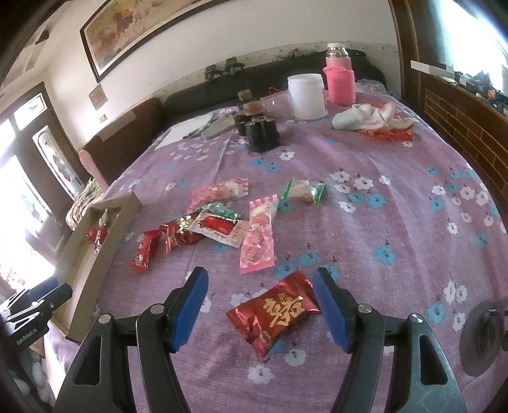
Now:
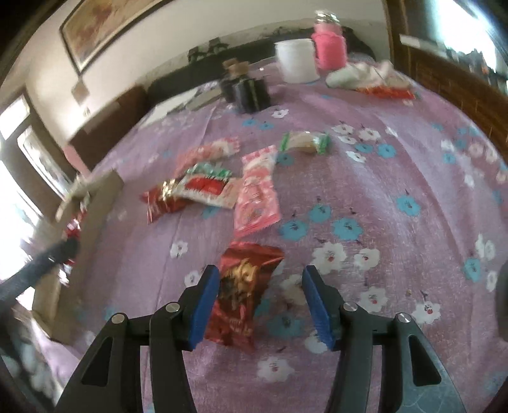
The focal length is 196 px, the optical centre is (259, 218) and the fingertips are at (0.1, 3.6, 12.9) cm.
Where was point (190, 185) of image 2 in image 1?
[204, 223]
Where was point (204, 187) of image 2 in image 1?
[216, 227]
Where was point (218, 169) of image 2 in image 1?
[228, 210]
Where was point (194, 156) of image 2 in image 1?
[208, 194]
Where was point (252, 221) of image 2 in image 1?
[253, 262]
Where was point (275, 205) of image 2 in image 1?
[272, 251]
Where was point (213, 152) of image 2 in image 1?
[225, 192]
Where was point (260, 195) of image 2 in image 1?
[261, 241]
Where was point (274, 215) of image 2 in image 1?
[271, 260]
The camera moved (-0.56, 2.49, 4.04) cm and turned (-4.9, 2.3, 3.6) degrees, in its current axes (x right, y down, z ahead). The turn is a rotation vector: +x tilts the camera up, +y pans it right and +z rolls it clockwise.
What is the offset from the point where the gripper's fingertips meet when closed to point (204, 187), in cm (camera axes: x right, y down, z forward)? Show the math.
Match in image 1: (216, 227)
Lens distortion: small
Corrected for the turn = (216, 227) rotated by (4.9, -2.3, -3.6) degrees = (208, 213)
Parallax in y = 213 - 187 = 26 px
Pixels from centre = 213 - 218 = -5 px
Depth = (focal length × move down - pixels from centre × move ahead) / parallax = (196 × 2.49 - (-5) × 4.04) / 26 = (488.04 - (-20.2)) / 26 = 508.24 / 26 = 19.5 cm
Right of the camera ≈ -5.6 cm
Down from the camera ≈ -3.2 cm
Offset = (right, down, depth) - fingertips = (-5.6, -3.2, 19.5) - (0.1, 3.6, 12.9) = (-5.7, -6.8, 6.6) cm
Between the fingers? no
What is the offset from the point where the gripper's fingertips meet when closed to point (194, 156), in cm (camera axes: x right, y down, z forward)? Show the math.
Match in image 1: (208, 194)
Lens distortion: too large to triangulate
Depth ≈ 22.7 cm
Right of the camera ≈ -8.0 cm
Down from the camera ≈ -7.8 cm
Offset = (right, down, depth) - fingertips = (-8.0, -7.8, 22.7) - (0.1, 3.6, 12.9) = (-8.1, -11.4, 9.8) cm
Between the fingers? no
